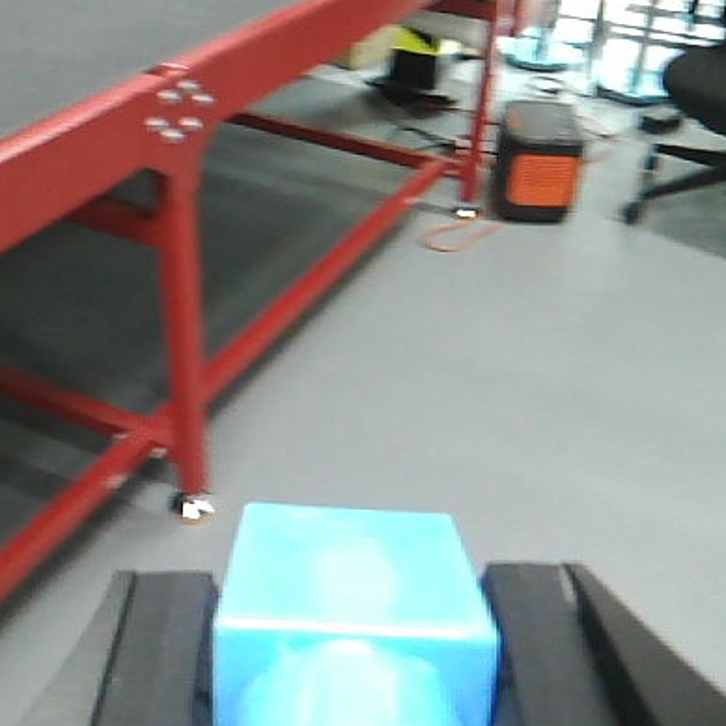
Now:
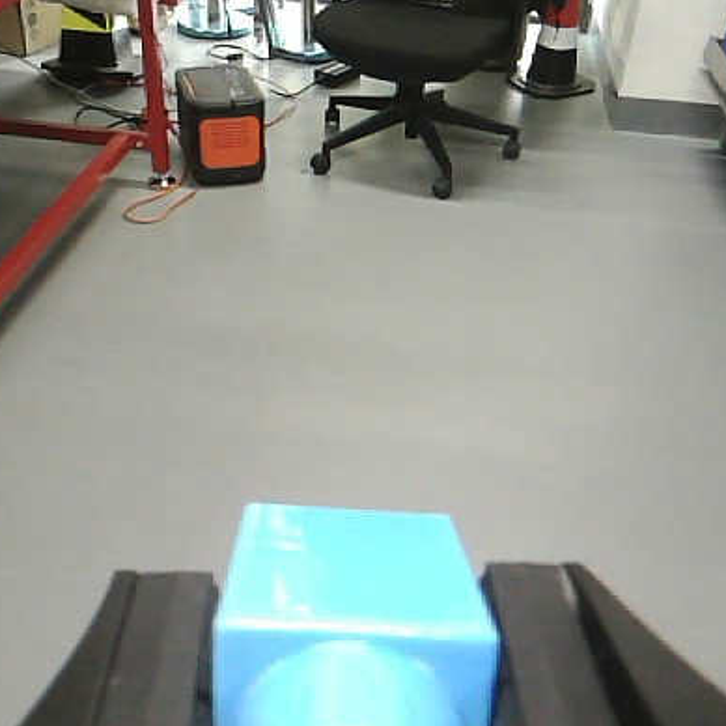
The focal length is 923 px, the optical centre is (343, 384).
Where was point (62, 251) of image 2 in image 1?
[360, 267]
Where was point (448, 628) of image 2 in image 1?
moved
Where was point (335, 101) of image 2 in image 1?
[660, 150]
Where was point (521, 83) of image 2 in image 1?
out of view
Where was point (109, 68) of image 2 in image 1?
[428, 90]
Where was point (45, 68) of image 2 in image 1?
[373, 84]
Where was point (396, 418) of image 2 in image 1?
[678, 505]
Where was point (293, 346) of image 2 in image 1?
[575, 403]
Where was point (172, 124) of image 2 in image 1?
[485, 154]
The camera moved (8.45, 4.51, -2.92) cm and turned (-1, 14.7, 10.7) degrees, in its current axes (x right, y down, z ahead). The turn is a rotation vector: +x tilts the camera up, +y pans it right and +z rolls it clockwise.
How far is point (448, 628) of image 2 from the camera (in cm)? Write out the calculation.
Match in image 1: it moved, so can't triangulate
Estimated depth ≈ 9.7 cm
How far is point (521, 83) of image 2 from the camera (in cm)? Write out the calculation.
Match in image 1: out of view, so can't triangulate
Estimated depth ≈ 331.3 cm
